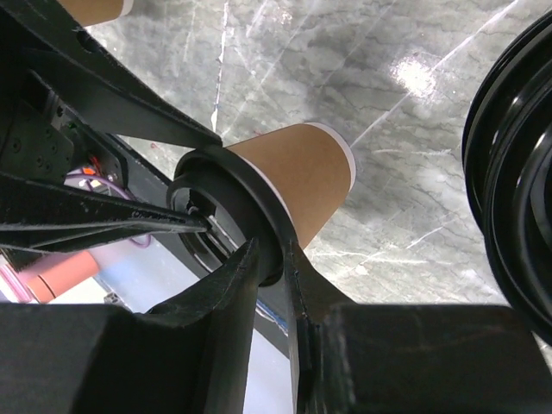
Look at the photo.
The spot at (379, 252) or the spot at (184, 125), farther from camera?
The spot at (379, 252)
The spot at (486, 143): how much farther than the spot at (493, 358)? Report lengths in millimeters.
65 mm
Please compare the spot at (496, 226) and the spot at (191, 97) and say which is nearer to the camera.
The spot at (496, 226)
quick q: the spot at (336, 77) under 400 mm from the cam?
Yes
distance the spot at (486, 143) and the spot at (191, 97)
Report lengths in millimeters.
264 mm
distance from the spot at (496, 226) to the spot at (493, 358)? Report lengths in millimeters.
63 mm
